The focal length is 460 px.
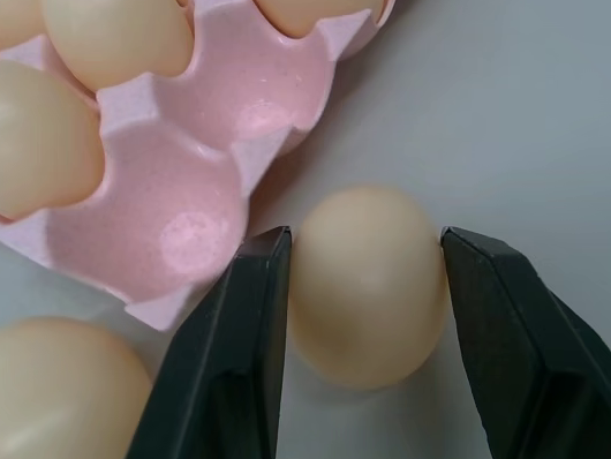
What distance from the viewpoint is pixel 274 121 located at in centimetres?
15.0

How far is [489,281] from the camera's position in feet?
0.251

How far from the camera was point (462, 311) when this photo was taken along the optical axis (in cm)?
8.9

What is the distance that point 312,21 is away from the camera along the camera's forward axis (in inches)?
5.27

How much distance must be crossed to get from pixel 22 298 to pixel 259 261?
0.323 ft

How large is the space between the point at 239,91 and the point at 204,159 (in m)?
0.032

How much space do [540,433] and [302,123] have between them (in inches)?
3.91

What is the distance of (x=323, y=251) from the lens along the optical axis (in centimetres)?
9.7

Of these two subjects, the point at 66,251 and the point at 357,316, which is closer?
the point at 357,316

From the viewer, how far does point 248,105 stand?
0.493 ft

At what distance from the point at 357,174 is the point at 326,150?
0.051ft

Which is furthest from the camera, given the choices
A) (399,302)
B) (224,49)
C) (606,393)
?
(224,49)

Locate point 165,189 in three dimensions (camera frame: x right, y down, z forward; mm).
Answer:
(-40, -12, 132)

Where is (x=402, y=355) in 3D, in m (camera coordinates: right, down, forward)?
(0.021, 0.027, 0.096)

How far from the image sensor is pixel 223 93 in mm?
145

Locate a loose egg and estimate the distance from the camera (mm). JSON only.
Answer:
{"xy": [368, 284], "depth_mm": 91}

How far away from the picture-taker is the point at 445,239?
0.100 m

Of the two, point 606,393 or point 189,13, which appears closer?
point 606,393
